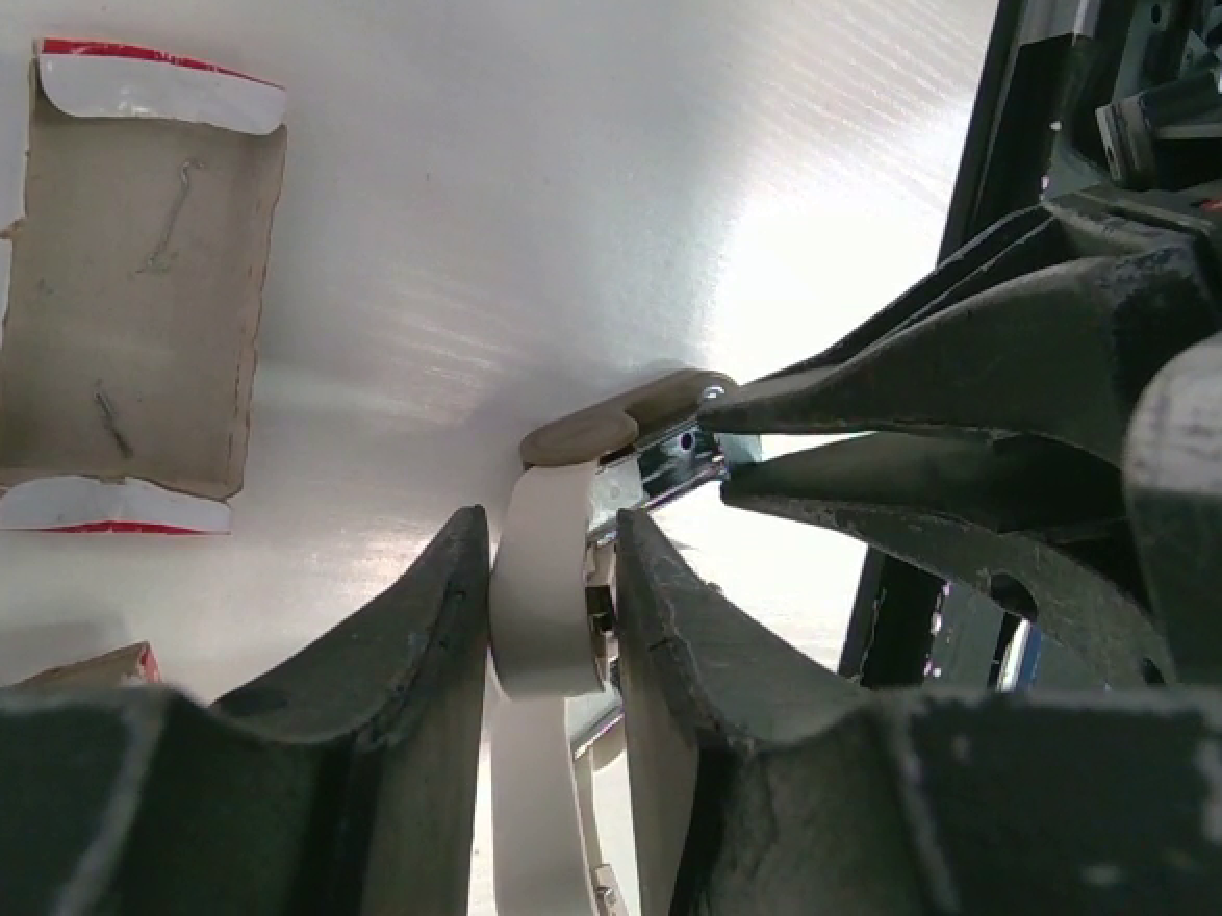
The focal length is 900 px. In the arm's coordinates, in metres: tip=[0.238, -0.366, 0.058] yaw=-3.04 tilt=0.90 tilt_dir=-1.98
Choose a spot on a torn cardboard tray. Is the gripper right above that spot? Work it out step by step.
Torn cardboard tray: pixel (138, 238)
Spot straight below the gripper: (552, 527)
Error right in the image ≈ -0.055 m
Error up in the image ≈ 0.049 m
Image right, in the arm's axes = (cos(yaw), sin(yaw)) = (cos(-3.04), sin(-3.04)) = (-0.995, -0.101)
Image up, in the arm's axes = (-sin(yaw), cos(yaw)) = (0.101, -0.995)
Move = error right × image right + error up × image up = -0.055 × (-0.995, -0.101) + 0.049 × (0.101, -0.995) = (0.060, -0.043) m
New position = tip + move = (0.238, -0.366) + (0.060, -0.043) = (0.298, -0.409) m
Length of the move = √(0.060² + (-0.043)²) = 0.074 m
Lined up (within 0.02 m)? 0.074 ≥ 0.02, so no
